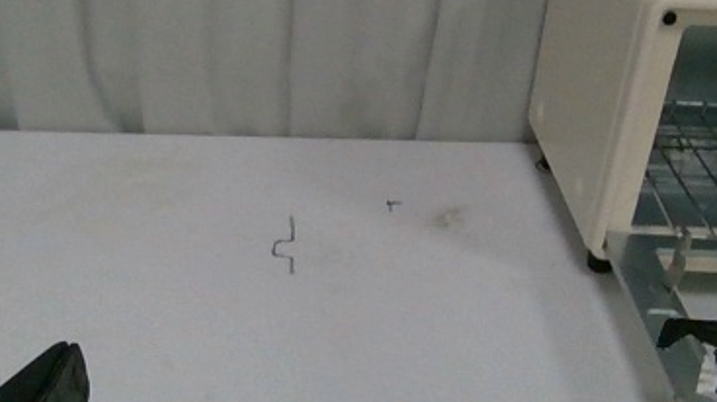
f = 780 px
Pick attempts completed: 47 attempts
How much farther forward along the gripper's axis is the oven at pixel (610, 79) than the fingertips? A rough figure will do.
That'd be 37cm.
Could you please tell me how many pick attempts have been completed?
47 attempts
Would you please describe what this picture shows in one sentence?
A white tabletop with a few small dark markings sits in front of a pale curtain-like backdrop, with an open white toaster oven on the right and a dark gripper tip at the lower left.
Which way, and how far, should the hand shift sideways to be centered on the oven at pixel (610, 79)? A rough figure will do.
17cm right, more or less.
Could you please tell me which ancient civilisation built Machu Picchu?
Machu Picchu was built by the Inca civilisation.
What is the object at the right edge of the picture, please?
A toaster oven, door open
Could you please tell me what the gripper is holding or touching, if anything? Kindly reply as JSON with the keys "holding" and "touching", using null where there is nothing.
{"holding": null, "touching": null}
